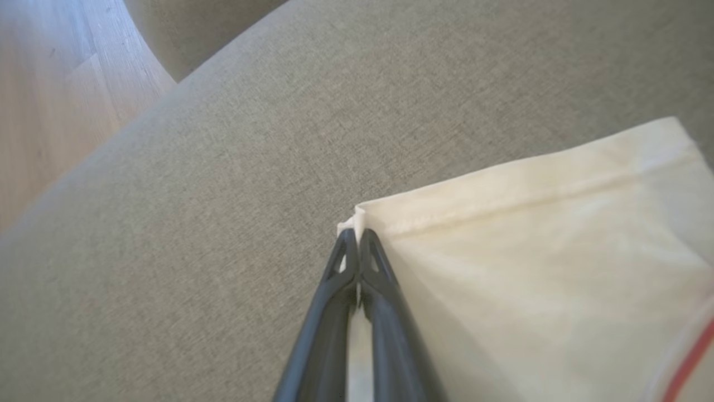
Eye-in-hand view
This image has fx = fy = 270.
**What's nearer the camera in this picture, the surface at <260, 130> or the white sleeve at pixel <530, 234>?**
the white sleeve at pixel <530, 234>

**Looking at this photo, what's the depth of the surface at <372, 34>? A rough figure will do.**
0.13 metres

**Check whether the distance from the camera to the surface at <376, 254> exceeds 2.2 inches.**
yes

